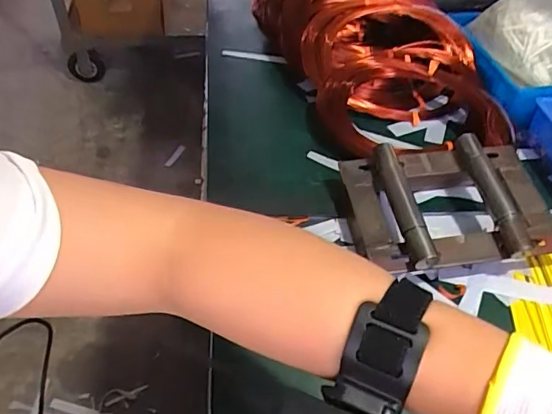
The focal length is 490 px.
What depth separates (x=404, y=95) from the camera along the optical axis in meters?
0.67

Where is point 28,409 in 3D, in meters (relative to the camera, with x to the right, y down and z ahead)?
(-0.554, 0.453, 1.121)

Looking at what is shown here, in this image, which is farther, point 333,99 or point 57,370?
point 57,370

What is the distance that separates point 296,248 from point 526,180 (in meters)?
0.34

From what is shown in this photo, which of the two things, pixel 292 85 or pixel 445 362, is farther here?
pixel 292 85

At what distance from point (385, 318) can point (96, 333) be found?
1128 millimetres

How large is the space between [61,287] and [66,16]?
1832 millimetres

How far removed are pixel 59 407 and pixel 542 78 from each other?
114.7 centimetres

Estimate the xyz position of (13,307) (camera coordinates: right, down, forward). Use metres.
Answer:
(-0.126, 0.048, 0.238)

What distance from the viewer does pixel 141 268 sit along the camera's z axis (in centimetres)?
27.2

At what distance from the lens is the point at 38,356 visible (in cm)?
124.2

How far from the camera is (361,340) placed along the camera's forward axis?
24.3 cm

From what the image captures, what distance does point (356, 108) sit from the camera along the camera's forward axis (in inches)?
24.30

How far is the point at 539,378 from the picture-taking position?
21.9 centimetres

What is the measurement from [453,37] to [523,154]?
0.18 meters

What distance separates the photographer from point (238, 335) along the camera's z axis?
11.15 inches

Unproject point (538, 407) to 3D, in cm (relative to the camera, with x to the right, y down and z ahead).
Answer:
(11.3, 8.6, 21.5)

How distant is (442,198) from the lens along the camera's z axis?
0.53 meters

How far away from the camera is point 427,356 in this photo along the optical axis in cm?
23.8

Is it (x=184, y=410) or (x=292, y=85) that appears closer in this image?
(x=292, y=85)

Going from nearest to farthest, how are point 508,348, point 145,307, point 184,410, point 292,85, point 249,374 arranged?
point 508,348 < point 145,307 < point 249,374 < point 292,85 < point 184,410

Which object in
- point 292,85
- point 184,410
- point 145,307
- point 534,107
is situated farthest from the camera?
point 184,410

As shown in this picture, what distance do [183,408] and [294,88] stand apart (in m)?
0.79
